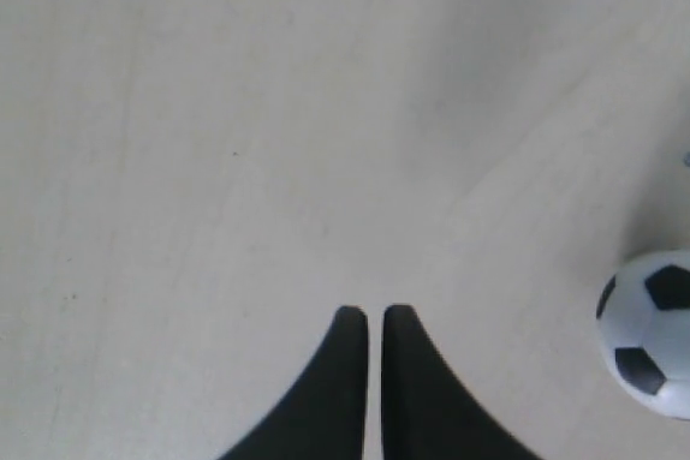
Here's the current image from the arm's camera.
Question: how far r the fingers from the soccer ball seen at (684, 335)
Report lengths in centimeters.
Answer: roughly 5.8 cm

